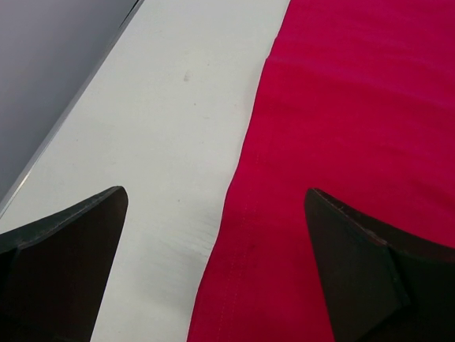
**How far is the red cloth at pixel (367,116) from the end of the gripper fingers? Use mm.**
About 144 mm.

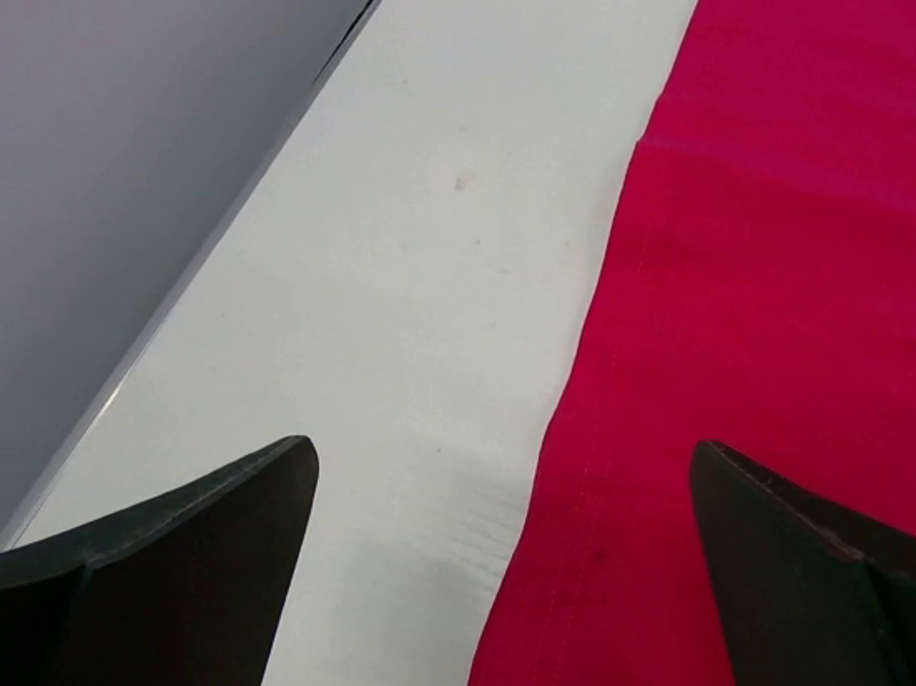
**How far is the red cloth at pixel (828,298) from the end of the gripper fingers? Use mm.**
About 132 mm.

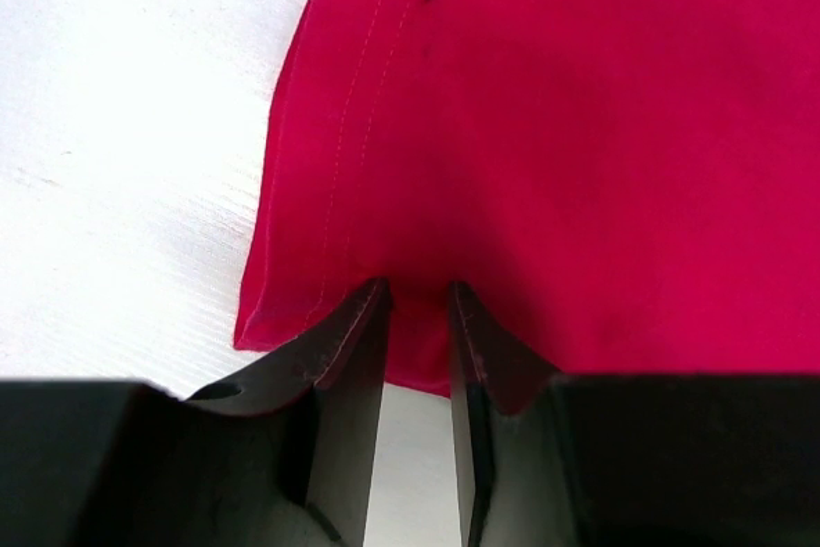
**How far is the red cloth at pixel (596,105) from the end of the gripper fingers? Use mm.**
About 67 mm.

